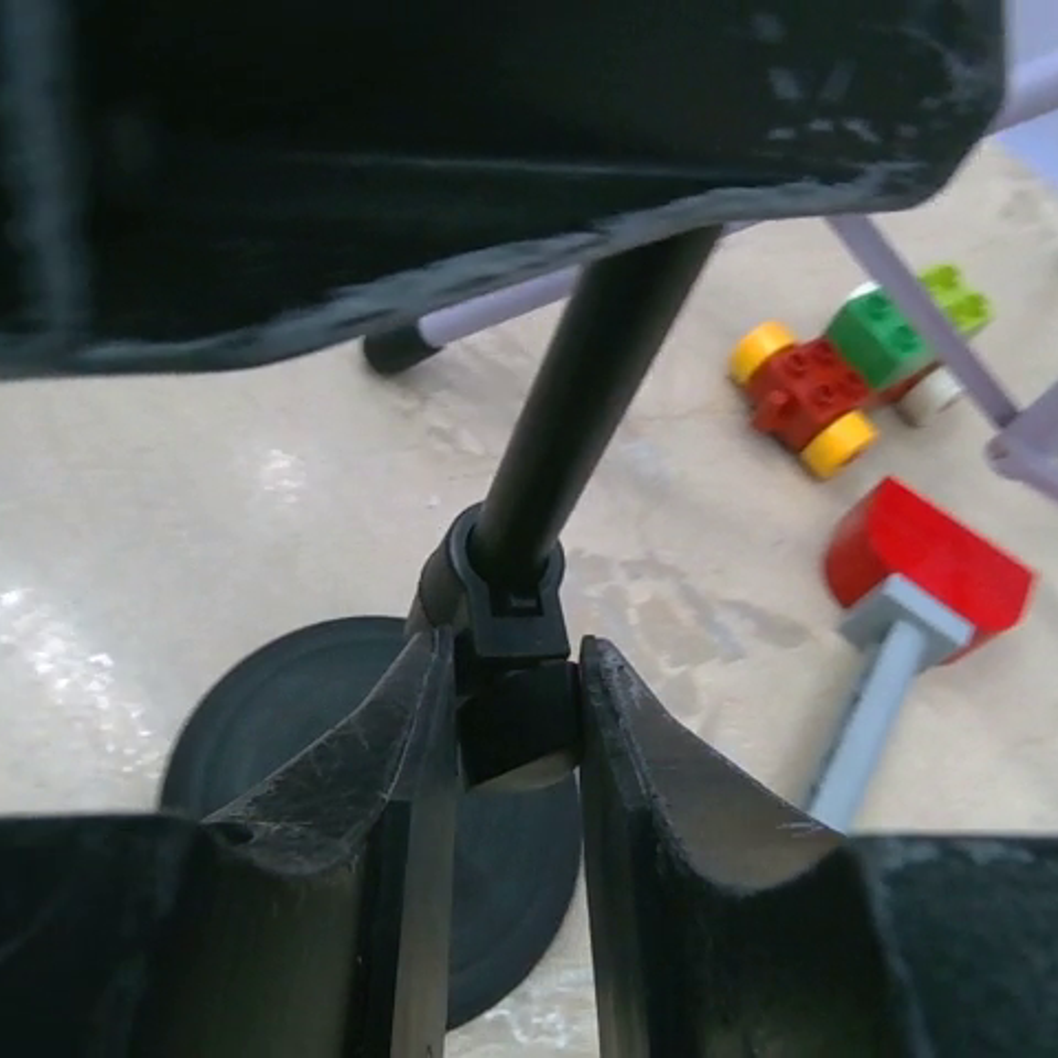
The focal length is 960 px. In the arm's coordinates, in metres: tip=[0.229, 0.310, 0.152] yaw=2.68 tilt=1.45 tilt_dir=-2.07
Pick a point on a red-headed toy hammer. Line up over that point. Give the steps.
Red-headed toy hammer: pixel (911, 578)
Going straight down, the gripper lands at: (517, 711)
Gap right in the image: about 0.162 m
Gap up in the image: about 0.114 m
Image right, in the arm's axes = (cos(yaw), sin(yaw)) = (cos(2.68), sin(2.68)) = (-0.895, 0.445)
Image up, in the arm's axes = (-sin(yaw), cos(yaw)) = (-0.445, -0.895)
Move = gap right * image right + gap up * image up = 0.162 * (-0.895, 0.445) + 0.114 * (-0.445, -0.895) = (-0.196, -0.030) m
Target = tip + move = (0.229, 0.310) + (-0.196, -0.030) = (0.033, 0.280) m
Distance to move = sqrt((-0.196)^2 + (-0.030)^2) = 0.198 m
Lined up before the move (within 0.02 m)? 0.198 >= 0.02, so no
